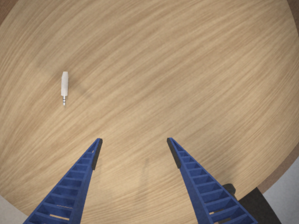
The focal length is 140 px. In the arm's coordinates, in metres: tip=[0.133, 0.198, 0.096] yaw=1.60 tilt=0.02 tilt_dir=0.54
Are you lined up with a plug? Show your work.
Plug: pixel (64, 86)
Where the gripper would land: (132, 115)
Error right in the image: about -0.085 m
Error up in the image: about 0.045 m
Image right, in the arm's axes = (cos(yaw), sin(yaw)) = (cos(1.60), sin(1.60)) = (-0.029, 1.000)
Image up, in the arm's axes = (-sin(yaw), cos(yaw)) = (-1.000, -0.029)
Move = error right * image right + error up * image up = -0.085 * (-0.029, 1.000) + 0.045 * (-1.000, -0.029) = (-0.043, -0.086) m
New position = tip + move = (0.133, 0.198) + (-0.043, -0.086) = (0.090, 0.112) m
Length of the move = sqrt((-0.043)^2 + (-0.086)^2) = 0.096 m
Lined up (within 0.02 m)? 0.096 >= 0.02, so no
